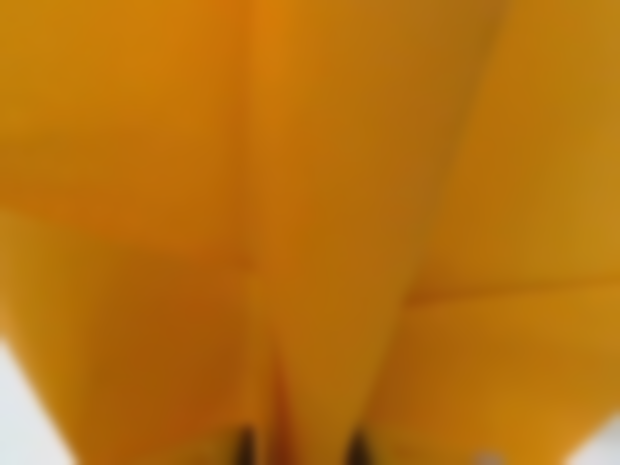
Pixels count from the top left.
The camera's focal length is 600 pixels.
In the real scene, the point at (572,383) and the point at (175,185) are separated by 0.069 metres, point to point.
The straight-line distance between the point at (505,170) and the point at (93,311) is 0.062 metres.
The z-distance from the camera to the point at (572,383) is 0.096 metres.
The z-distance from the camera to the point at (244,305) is 0.092 metres.
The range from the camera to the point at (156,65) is 0.078 metres.
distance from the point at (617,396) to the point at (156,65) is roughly 0.087 metres
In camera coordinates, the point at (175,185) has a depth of 0.084 metres.
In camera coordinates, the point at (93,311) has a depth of 0.080 metres.
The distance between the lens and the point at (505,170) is 0.090 metres.
